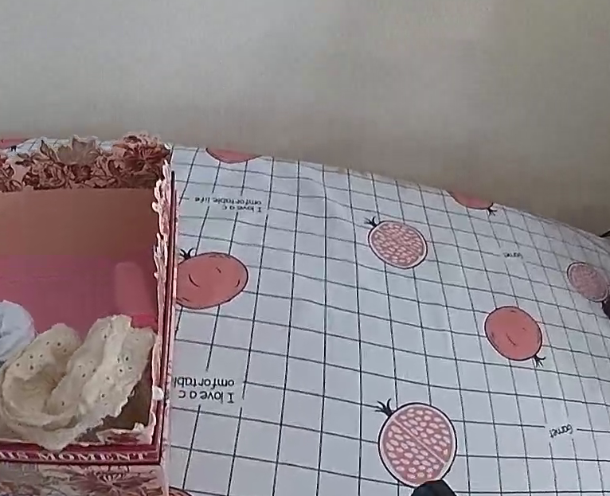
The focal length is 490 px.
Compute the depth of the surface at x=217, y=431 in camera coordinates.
Maybe 31.1 centimetres.
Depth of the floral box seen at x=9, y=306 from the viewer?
Depth: 27.6 centimetres.
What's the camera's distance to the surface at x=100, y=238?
I'd estimate 39.5 centimetres.
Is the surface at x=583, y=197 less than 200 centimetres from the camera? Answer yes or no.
yes
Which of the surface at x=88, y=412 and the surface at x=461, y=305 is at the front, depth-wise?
the surface at x=88, y=412
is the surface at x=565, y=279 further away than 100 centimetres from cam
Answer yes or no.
no
